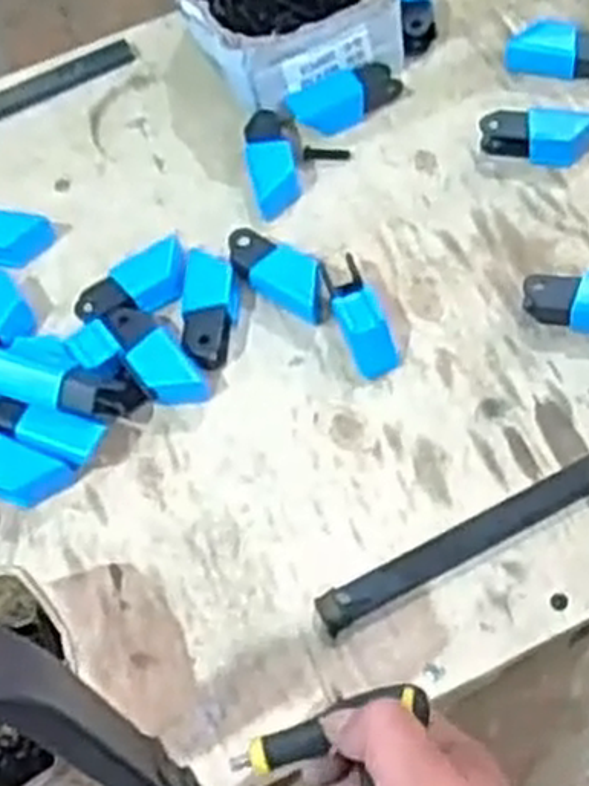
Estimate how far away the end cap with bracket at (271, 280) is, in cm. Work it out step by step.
Endpoints: (229, 248), (323, 295)
True size ~ 7.4 cm
Size in pixels = sqrt((323 - 229)**2 + (295 - 248)**2) = 105 px
Focal length ~ 1100 px
Depth = focal length * true size / size in pixels = 1100 * 7.4 / 105 = 77.5 cm
